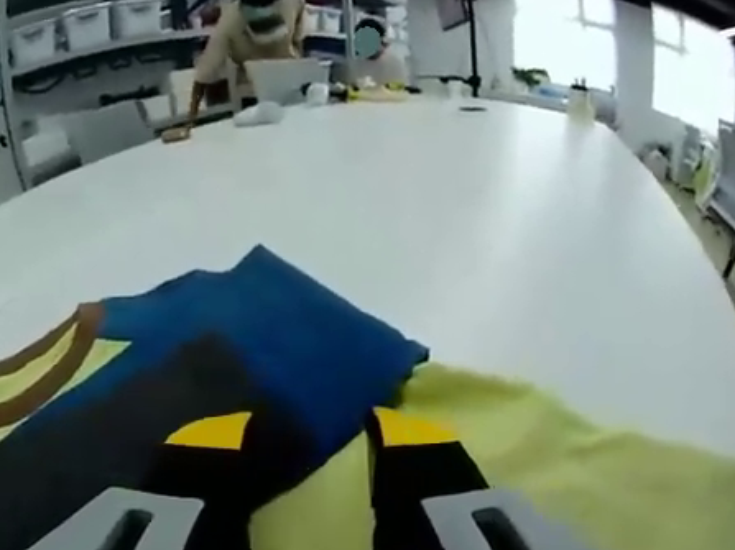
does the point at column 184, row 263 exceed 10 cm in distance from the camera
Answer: yep
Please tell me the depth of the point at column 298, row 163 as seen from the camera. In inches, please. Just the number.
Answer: 18
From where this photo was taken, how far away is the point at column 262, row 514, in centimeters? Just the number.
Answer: 10
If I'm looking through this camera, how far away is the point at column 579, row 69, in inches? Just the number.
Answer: 147
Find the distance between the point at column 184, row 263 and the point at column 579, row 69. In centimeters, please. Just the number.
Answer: 561
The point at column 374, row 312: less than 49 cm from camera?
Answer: yep
